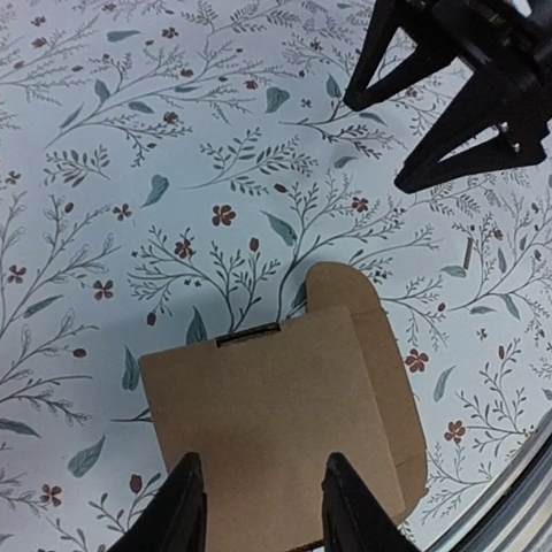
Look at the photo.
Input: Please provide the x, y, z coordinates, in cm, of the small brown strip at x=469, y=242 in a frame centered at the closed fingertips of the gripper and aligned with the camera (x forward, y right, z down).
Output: 21.0, 17.6, -7.6
